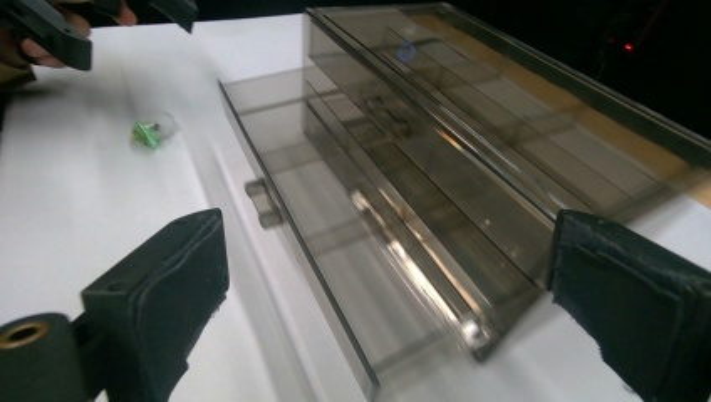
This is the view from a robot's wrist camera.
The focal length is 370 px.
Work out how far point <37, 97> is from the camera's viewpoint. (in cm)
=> 32.8 centimetres
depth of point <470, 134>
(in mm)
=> 164 millimetres
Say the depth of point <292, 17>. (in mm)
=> 536 millimetres
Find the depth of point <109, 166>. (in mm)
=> 275 millimetres
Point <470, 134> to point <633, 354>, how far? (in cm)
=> 11.2 centimetres
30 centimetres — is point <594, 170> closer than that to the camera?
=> yes
